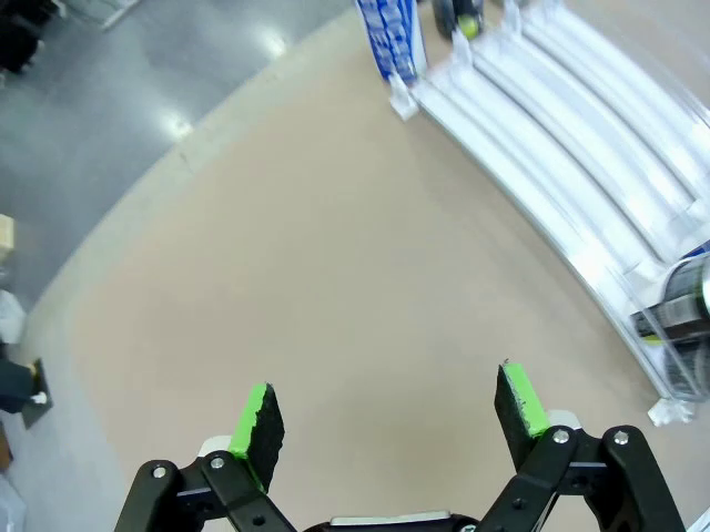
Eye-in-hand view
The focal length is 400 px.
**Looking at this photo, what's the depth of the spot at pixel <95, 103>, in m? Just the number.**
1.860

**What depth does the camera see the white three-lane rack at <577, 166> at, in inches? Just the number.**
12.0

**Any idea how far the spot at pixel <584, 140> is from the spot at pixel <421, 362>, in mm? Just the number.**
245

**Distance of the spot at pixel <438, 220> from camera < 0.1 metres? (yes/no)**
No.

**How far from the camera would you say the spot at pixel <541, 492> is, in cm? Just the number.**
7.6

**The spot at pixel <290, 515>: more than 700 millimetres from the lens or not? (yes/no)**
No.

